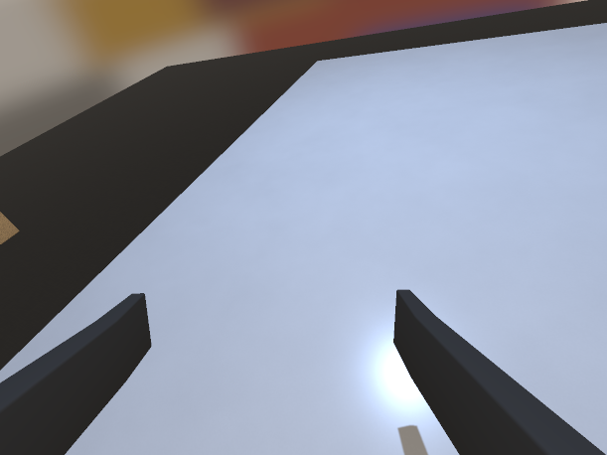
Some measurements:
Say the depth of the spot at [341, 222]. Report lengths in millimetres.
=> Roughly 245 millimetres
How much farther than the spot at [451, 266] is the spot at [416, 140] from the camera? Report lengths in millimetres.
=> Roughly 115 millimetres
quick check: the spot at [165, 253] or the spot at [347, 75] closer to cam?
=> The spot at [165, 253]
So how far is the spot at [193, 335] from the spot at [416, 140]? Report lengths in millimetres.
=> Roughly 248 millimetres
